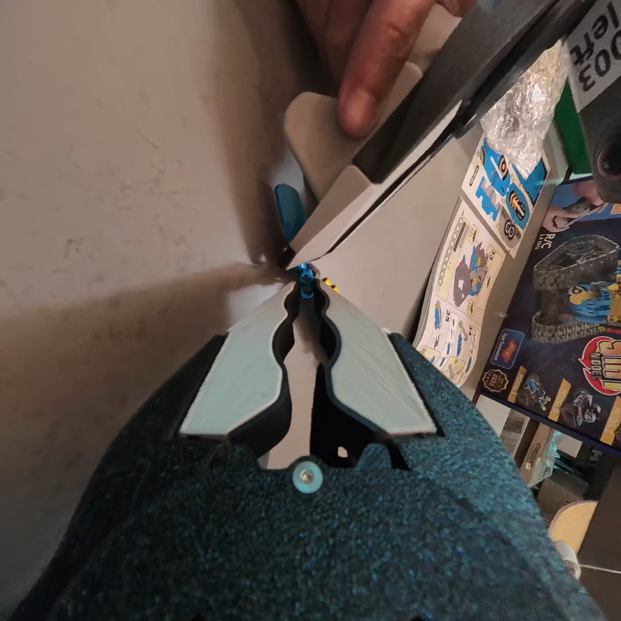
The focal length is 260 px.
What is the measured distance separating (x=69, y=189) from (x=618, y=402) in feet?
1.52

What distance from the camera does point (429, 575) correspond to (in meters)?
0.04

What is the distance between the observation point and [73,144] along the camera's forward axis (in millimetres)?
106

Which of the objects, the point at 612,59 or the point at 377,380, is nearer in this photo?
the point at 377,380

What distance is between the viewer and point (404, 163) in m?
0.11

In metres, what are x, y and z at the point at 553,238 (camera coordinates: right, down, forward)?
(0.332, -0.098, 0.356)

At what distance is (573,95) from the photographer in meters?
0.12

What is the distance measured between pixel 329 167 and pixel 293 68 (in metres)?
0.08

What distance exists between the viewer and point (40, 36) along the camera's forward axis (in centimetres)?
9.5

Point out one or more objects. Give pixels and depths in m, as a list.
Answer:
- instruction booklet (460, 295): 0.286 m
- printed box (571, 336): 0.308 m

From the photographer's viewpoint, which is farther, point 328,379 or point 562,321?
point 562,321

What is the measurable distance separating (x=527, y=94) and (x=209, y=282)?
28.3cm

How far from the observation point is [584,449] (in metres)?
3.01

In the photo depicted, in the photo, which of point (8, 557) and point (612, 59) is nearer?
point (612, 59)

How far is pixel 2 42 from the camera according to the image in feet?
0.30

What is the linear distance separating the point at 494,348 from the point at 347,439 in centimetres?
39.4

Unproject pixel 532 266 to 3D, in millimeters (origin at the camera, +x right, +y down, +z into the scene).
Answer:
(313, -63, 367)

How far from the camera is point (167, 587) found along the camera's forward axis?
3.9 cm
